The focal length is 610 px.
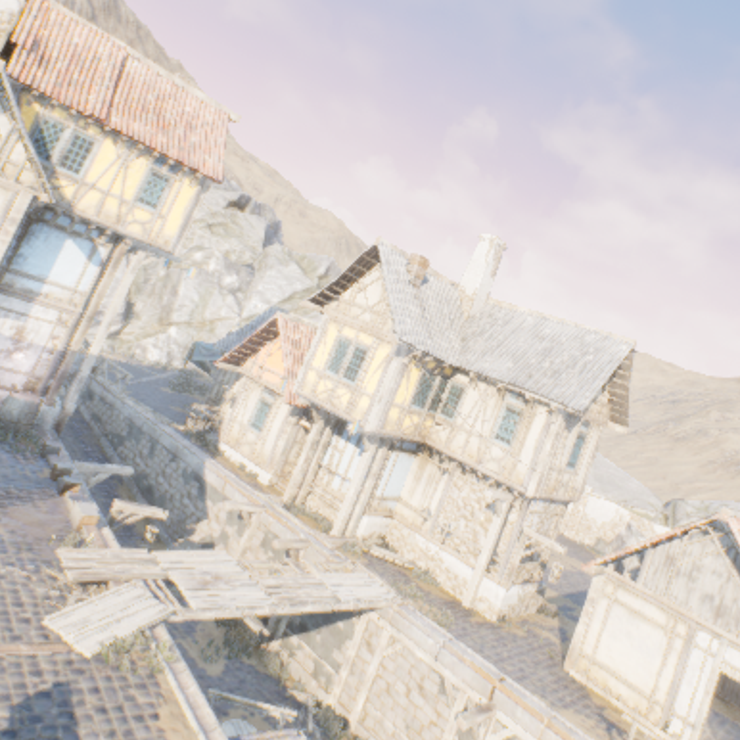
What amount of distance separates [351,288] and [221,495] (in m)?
8.92

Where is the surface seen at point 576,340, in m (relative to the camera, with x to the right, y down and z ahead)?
(7.42, -1.08, 21.16)

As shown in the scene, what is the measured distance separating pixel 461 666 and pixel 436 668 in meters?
0.75

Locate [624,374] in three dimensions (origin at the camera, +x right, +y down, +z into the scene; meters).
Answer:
(9.16, 0.16, 21.14)

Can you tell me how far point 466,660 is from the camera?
16594 mm

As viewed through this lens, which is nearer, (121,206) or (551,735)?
(551,735)

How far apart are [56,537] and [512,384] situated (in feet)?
42.6

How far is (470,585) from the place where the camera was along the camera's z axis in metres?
20.5

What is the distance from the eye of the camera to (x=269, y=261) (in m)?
58.5

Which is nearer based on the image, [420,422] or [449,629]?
[449,629]

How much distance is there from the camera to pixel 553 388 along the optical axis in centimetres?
1969

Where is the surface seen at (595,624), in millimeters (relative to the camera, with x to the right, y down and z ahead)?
(6587, 7221, 18022)

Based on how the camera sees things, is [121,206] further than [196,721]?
Yes

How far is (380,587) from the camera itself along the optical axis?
18.7m

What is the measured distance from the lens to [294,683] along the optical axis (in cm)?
1947

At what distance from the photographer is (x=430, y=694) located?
56.1 feet

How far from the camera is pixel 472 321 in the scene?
2370cm

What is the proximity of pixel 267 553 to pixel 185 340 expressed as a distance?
35589 millimetres

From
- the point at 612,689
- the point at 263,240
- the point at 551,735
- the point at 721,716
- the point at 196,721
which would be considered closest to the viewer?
the point at 196,721

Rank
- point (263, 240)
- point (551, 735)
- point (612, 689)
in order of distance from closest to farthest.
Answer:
point (551, 735), point (612, 689), point (263, 240)

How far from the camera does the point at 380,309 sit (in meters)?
21.2

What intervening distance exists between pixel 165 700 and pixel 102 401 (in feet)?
71.6

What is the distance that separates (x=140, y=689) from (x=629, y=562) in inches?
498
